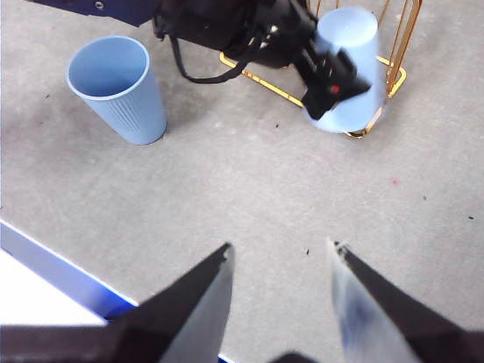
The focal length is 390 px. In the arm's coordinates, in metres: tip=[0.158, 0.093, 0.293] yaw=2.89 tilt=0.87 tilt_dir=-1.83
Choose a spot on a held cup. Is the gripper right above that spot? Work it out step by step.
Held cup: at (366, 60)
Where the gripper would land: (278, 343)
Offset right in the picture ≈ 0.070 m
Offset up in the picture ≈ 0.216 m
Picture right, in the arm's axes = (cos(yaw), sin(yaw)) = (cos(2.89), sin(2.89)) = (-0.969, 0.249)
Picture up, in the arm's axes = (-sin(yaw), cos(yaw)) = (-0.249, -0.969)
Move = offset right · picture right + offset up · picture up = 0.070 · (-0.969, 0.249) + 0.216 · (-0.249, -0.969) = (-0.122, -0.192) m
Target = tip + move = (0.158, 0.093) + (-0.122, -0.192) = (0.036, -0.099) m
Length of the move = √((-0.122)² + (-0.192)²) = 0.227 m
Lined up (within 0.02 m)? 0.227 ≥ 0.02, so no
